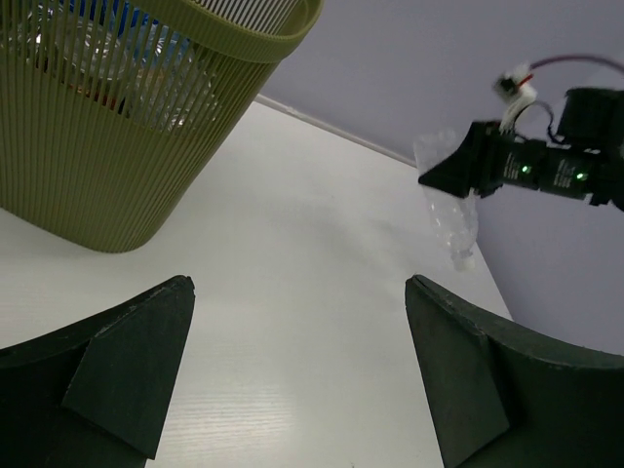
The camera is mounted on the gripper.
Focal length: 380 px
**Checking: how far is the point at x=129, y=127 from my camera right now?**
Somewhere near 272 millimetres.

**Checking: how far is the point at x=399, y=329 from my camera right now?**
607 millimetres from the camera.

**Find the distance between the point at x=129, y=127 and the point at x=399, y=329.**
Best guess: 483 millimetres.

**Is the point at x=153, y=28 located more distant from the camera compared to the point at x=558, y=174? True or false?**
False

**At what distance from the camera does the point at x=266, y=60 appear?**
Depth: 251 millimetres.

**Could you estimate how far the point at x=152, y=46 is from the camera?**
Its depth is about 221 millimetres.

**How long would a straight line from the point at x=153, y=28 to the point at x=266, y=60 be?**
About 70 millimetres, straight-line.

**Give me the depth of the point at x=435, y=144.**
It's 483 millimetres away.

